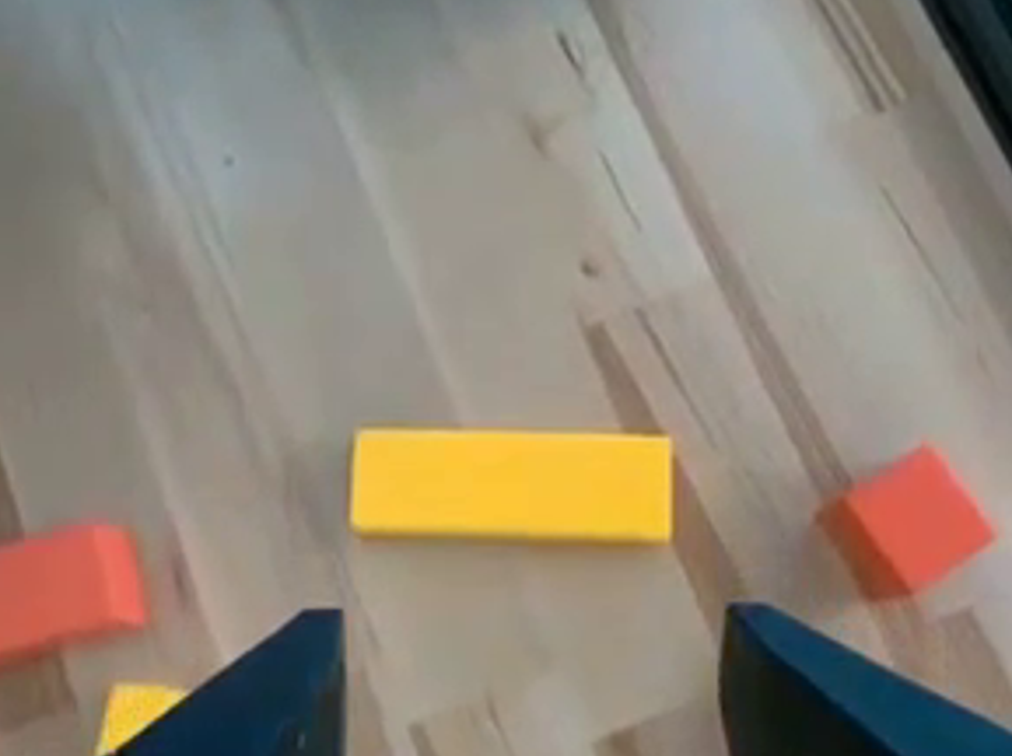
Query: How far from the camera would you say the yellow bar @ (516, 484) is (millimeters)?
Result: approximately 322 mm
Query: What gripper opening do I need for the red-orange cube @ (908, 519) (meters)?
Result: approximately 0.036 m
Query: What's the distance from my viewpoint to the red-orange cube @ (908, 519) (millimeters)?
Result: approximately 297 mm
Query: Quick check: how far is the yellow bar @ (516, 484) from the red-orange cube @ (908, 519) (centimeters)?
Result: approximately 10.5 cm
